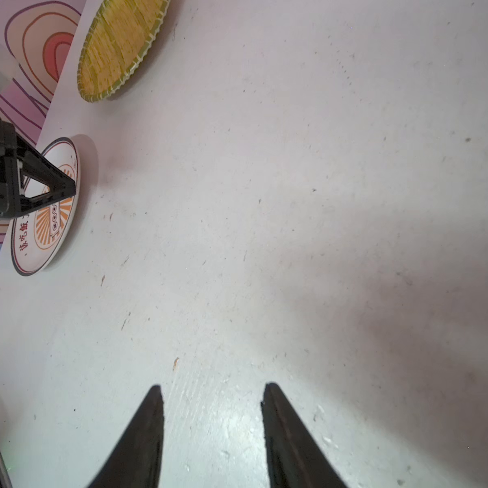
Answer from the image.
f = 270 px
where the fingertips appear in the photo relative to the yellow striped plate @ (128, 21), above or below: below
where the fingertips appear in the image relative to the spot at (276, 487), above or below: above
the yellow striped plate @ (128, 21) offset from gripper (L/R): 11.4 centimeters left
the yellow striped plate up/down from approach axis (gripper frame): 17.0 centimeters up
